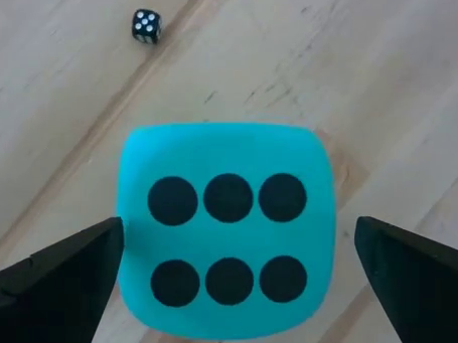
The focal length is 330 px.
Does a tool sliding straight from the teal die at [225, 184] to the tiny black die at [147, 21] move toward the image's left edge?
yes

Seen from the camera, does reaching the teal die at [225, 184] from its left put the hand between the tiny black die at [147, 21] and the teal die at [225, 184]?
yes

